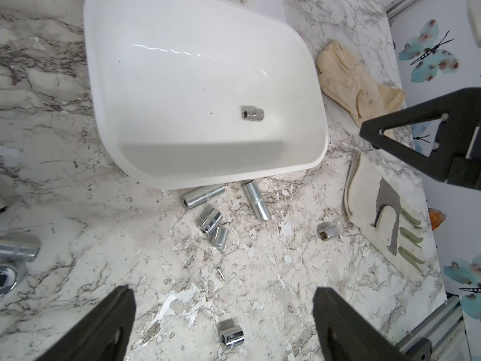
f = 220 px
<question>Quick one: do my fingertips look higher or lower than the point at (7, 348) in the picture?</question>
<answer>higher</answer>
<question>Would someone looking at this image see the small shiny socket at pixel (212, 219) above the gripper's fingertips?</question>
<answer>yes</answer>
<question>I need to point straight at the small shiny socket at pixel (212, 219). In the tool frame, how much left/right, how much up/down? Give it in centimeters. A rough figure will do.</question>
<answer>1 to the left / 5 down</answer>
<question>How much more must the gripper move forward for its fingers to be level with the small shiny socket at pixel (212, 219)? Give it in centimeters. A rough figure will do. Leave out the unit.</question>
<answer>12</answer>
